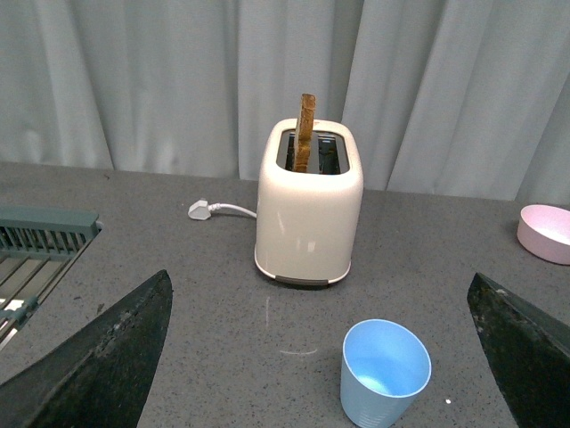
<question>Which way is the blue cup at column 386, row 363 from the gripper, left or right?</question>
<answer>Right</answer>
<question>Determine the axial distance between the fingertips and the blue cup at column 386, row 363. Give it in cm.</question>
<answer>15.7 centimetres</answer>
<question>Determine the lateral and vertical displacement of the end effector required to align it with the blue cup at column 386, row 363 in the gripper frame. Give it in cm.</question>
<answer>9.3 centimetres right / 23.7 centimetres down</answer>
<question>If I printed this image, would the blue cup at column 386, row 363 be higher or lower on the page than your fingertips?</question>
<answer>Lower</answer>
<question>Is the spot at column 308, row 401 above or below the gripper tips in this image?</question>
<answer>Below</answer>
